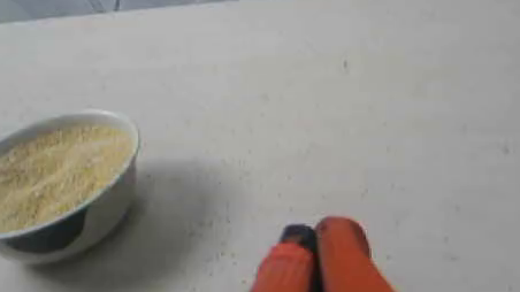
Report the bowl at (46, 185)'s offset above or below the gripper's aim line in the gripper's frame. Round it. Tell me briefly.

It's 0.11 m down in the gripper's frame.

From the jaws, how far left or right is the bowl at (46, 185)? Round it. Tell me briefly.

Close to 0.18 m left.

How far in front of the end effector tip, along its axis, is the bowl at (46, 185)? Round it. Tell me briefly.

0.24 m along the approach axis.

